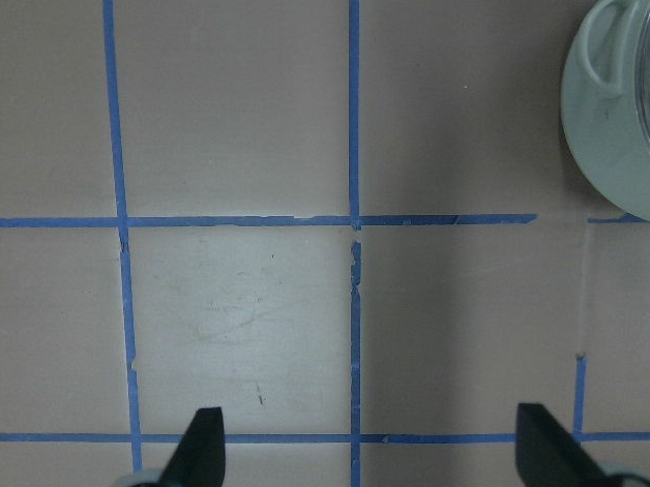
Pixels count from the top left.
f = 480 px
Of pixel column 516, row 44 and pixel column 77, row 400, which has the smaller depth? Pixel column 516, row 44.
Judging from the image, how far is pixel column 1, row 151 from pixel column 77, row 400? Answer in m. Approx. 0.268m.
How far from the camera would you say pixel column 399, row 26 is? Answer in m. Approx. 0.452m.
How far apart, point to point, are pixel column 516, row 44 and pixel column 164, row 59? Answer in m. Approx. 0.335m.
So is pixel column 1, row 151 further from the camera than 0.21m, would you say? Yes.
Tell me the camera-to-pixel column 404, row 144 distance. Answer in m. Approx. 0.471m.
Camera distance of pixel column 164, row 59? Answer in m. Approx. 0.463m.
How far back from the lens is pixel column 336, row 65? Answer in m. Approx. 0.460m.
